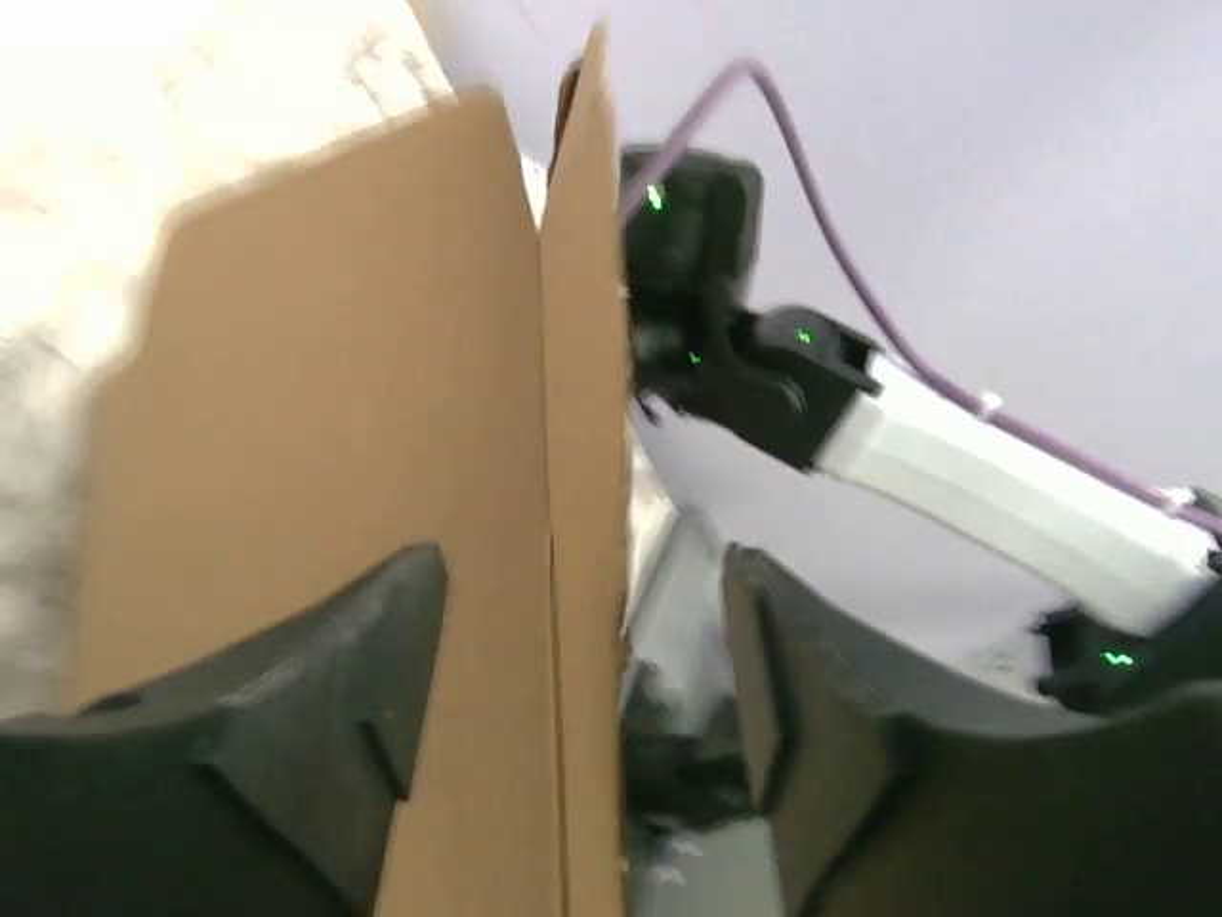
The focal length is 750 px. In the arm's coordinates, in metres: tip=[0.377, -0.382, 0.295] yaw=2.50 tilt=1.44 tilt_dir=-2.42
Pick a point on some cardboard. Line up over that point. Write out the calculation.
Cardboard: pixel (375, 367)
Going straight down, the gripper lands at: (2, 691)
Error right in the picture ≈ 0.009 m
Error up in the picture ≈ 0.084 m
Picture right, in the arm's axes = (cos(yaw), sin(yaw)) = (cos(2.50), sin(2.50)) = (-0.801, 0.598)
Picture up, in the arm's axes = (-sin(yaw), cos(yaw)) = (-0.598, -0.801)
Move = error right × picture right + error up × picture up = 0.009 × (-0.801, 0.598) + 0.084 × (-0.598, -0.801) = (-0.057, -0.062) m
Target = tip + move = (0.377, -0.382) + (-0.057, -0.062) = (0.320, -0.444) m
Length of the move = √((-0.057)² + (-0.062)²) = 0.084 m
Lined up to begin with (within 0.02 m)? 0.084 ≥ 0.02, so no
